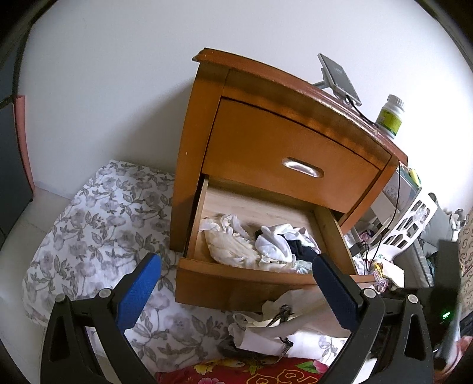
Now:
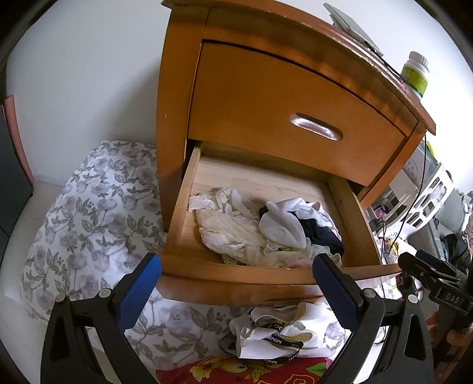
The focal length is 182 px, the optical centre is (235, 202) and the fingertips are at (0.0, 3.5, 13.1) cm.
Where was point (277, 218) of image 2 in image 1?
[270, 238]
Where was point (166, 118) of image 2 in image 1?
[186, 155]
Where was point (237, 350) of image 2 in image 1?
[236, 344]
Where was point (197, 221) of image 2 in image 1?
[206, 240]
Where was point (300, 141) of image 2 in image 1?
[290, 178]
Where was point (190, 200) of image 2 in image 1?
[200, 222]
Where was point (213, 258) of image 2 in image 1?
[220, 264]
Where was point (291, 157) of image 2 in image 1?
[283, 191]
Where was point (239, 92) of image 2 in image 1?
[245, 141]
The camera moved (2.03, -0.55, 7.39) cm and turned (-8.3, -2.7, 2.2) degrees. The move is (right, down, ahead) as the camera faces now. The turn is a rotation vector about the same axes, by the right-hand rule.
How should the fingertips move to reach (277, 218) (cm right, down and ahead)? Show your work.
Match in image 1: (270, 238)
Lens distortion: small
With the camera's turn undone = (270, 238) rotated by (8.3, 2.7, -2.2) degrees = (279, 210)
Parallax in y = 210 - 218 = -8 px, too small to triangulate
Estimated depth: about 25.7 cm
Right of the camera: about 6.1 cm
Down from the camera: about 2.2 cm
Offset = (right, down, depth) - fingertips = (6.1, 2.2, 25.7) - (0.0, 3.5, 13.1) = (6.1, -1.3, 12.6) cm
Between the fingers? no
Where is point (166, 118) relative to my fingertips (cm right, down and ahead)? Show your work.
Match in image 1: (186, 155)
Lens distortion: too large to triangulate
Estimated depth: about 22.1 cm
Right of the camera: about -9.7 cm
Down from the camera: about -11.9 cm
Offset = (right, down, depth) - fingertips = (-9.7, -11.9, 22.1) - (0.0, 3.5, 13.1) = (-9.7, -15.4, 9.0) cm
Between the fingers? no
